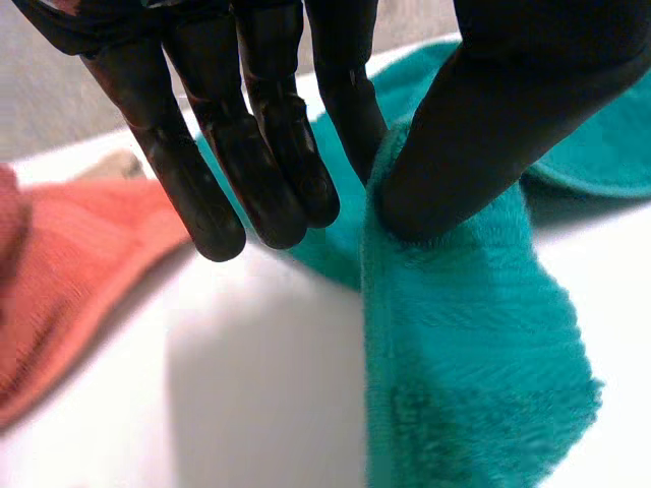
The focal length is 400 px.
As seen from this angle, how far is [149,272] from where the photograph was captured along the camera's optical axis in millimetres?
232

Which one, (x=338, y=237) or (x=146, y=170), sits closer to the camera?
(x=338, y=237)

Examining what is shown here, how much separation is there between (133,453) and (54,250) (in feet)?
0.521

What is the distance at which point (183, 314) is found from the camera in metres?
0.208

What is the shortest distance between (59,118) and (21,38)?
10.5 cm

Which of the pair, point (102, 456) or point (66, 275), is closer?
point (102, 456)

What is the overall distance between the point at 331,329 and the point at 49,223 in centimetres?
21.6

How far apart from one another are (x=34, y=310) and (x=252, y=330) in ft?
0.413

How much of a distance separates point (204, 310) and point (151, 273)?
0.158 feet

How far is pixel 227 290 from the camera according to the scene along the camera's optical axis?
21.7cm

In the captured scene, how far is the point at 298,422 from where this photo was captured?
16.3 centimetres

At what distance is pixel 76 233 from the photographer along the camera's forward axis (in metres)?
0.270

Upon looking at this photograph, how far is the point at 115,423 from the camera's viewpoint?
17.1 cm

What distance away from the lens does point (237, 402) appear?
171 millimetres

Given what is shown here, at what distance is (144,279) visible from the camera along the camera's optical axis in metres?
0.229

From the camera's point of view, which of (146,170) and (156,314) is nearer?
(156,314)

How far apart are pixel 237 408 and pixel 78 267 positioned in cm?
15.1

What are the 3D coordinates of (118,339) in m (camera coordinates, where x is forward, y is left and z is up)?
(0.201, 0.105, -0.046)

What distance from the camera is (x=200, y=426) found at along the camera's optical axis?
6.53 inches

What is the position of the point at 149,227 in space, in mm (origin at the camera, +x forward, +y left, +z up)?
(250, 112, 13)

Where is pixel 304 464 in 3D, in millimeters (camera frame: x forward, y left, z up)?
(152, 8, -83)

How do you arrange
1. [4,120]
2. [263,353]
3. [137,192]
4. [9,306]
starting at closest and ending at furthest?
[263,353], [9,306], [137,192], [4,120]

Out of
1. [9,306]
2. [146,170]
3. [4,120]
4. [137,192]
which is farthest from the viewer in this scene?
[4,120]
